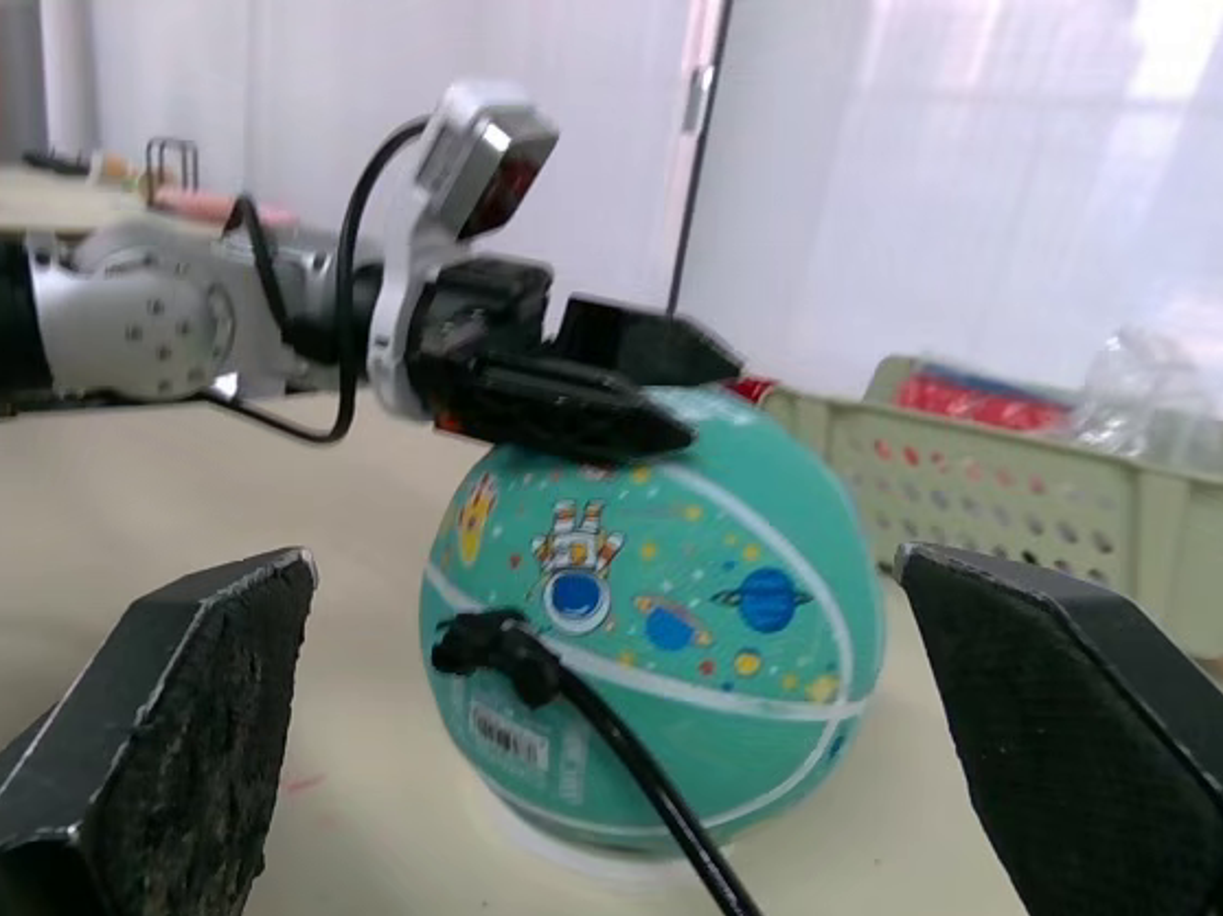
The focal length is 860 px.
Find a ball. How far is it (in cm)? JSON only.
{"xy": [702, 581], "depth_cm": 25.4}
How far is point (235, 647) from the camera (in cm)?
7.8
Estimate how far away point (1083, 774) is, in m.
0.07
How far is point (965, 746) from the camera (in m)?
0.09
